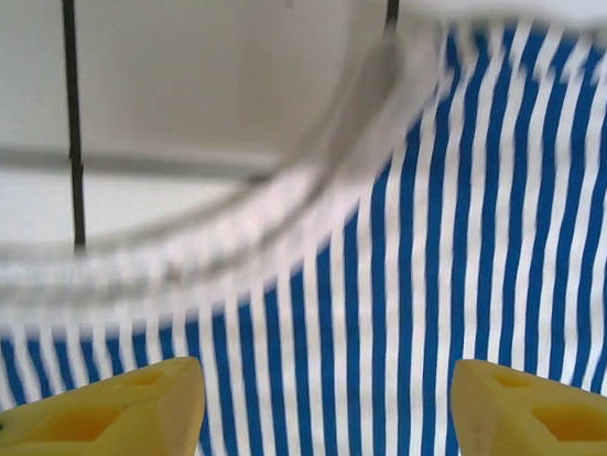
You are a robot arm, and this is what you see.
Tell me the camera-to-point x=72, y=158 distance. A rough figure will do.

14 centimeters

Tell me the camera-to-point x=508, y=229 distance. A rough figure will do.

15 centimeters

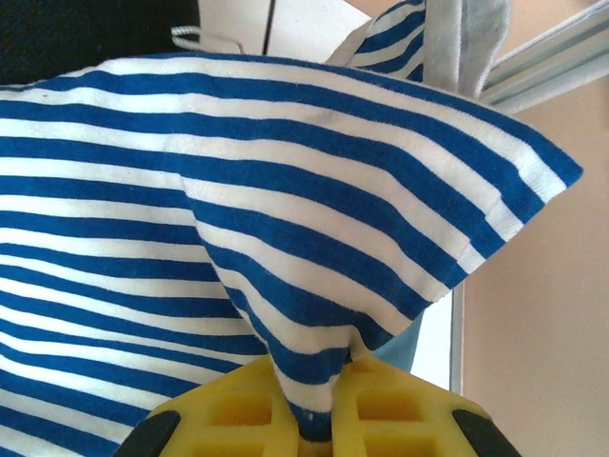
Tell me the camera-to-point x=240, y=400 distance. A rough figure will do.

7 centimeters

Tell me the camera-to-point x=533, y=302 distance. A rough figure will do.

33 centimeters

